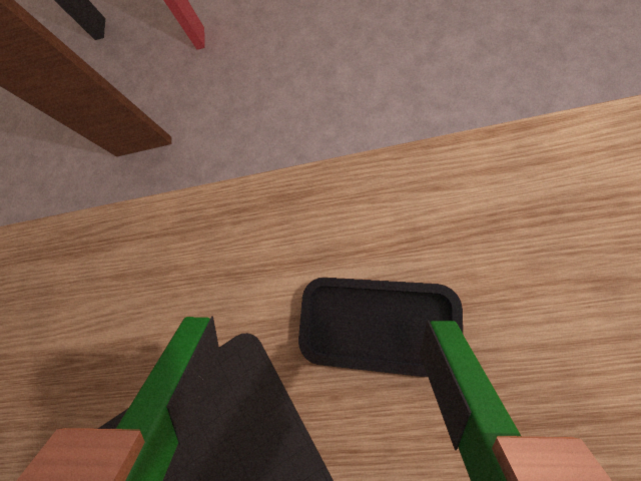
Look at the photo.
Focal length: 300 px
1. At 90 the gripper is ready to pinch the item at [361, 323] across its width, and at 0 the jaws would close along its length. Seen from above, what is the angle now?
approx. 4 deg
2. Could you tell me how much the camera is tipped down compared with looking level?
approx. 73 deg
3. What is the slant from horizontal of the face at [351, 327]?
approx. 0 deg
